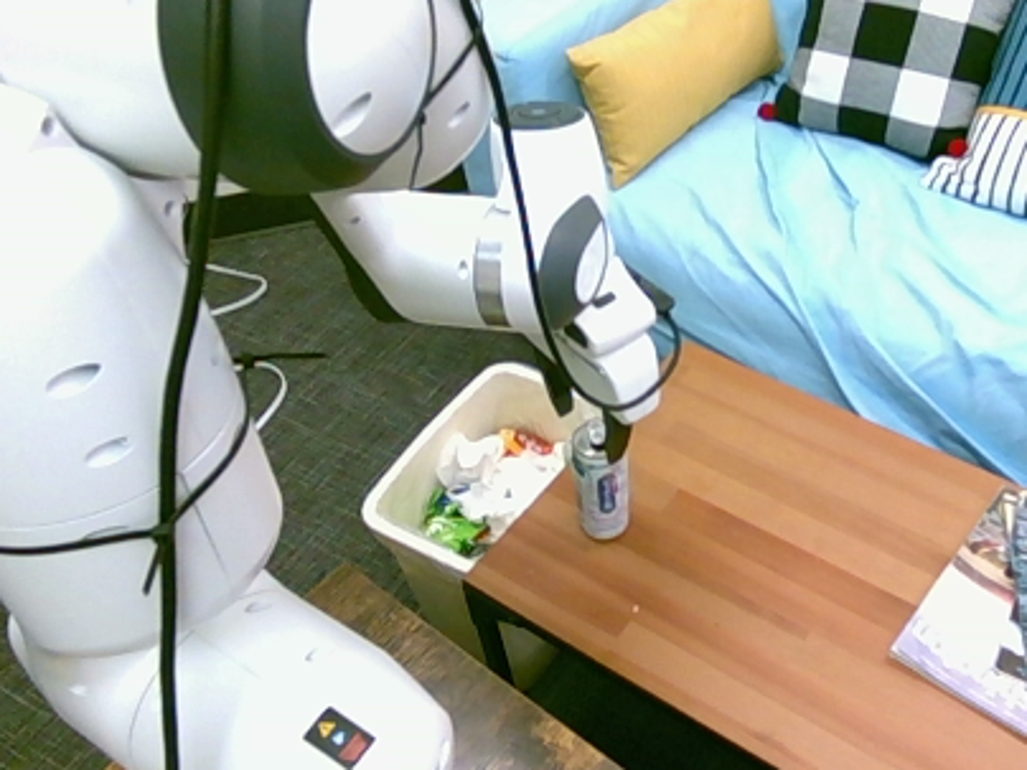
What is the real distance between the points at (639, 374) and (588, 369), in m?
0.059
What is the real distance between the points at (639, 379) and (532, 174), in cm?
20.1
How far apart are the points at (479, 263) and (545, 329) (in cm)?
6.7
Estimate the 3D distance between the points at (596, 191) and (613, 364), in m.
0.139
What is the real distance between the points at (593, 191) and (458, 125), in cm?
27.4
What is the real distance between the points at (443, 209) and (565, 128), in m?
0.106
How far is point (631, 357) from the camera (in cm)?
82.9
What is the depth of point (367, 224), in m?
0.659
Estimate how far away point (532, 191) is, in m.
0.716
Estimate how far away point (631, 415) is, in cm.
85.6
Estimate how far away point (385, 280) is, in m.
0.718
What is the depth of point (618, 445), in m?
0.951
